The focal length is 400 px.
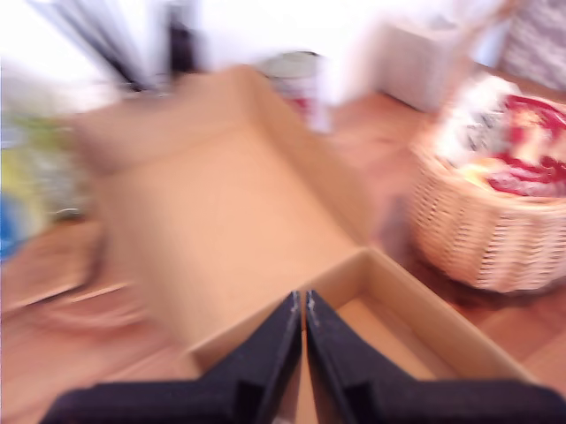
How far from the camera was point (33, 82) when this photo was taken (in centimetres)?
49.2

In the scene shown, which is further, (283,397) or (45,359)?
(45,359)

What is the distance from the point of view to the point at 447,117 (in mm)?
400

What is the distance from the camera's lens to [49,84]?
1.648 feet

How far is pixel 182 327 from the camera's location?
1.051ft

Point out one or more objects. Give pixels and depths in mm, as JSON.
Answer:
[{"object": "cardboard box", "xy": [240, 221], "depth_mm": 377}]

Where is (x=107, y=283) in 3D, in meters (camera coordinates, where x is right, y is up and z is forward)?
(-0.201, -0.073, 0.444)

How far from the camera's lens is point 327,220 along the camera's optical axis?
1.260ft

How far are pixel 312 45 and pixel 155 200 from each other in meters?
0.426

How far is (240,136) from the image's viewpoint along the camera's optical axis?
1.449 feet

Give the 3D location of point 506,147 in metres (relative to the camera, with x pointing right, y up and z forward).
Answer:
(0.197, 0.063, 0.365)

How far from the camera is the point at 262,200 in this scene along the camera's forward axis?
15.53 inches

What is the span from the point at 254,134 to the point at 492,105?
0.242 metres

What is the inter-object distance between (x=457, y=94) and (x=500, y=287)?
7.61 inches

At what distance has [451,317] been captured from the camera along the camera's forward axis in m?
0.298

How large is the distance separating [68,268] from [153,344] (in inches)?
5.91

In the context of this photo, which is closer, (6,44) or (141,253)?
(141,253)

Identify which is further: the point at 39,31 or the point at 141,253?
the point at 39,31
